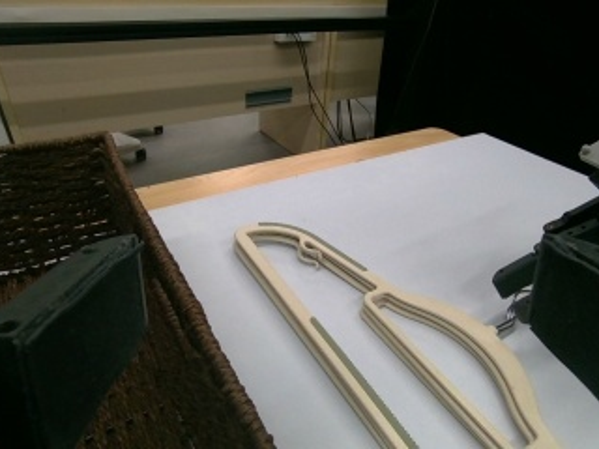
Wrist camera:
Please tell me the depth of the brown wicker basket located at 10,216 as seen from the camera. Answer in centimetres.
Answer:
32.1 cm from the camera.
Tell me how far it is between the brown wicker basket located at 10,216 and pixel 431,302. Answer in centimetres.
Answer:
Approximately 35.5 cm.
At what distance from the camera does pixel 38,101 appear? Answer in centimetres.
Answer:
I'd say 122.6 cm.
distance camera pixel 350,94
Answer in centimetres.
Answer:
Maybe 183.1 cm.
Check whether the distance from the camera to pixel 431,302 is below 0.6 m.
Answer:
Yep.
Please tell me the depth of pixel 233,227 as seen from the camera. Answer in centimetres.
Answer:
Pixel 233,227 sits about 43.6 cm away.
